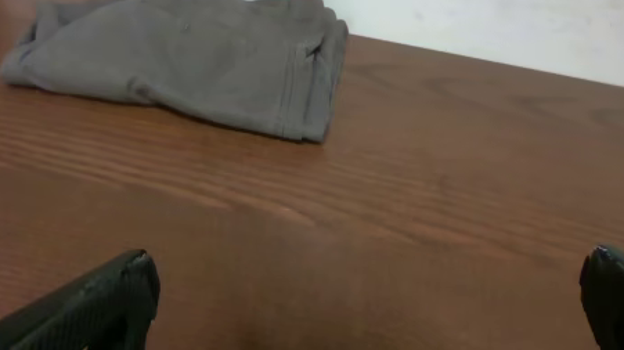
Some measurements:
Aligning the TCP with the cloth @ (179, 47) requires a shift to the left.
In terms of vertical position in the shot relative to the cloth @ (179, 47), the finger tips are further down.
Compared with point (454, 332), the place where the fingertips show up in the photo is higher.
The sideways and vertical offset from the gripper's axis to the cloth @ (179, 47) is 7.2 inches left and 2.4 inches down.
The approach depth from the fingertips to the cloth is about 13.3 inches.
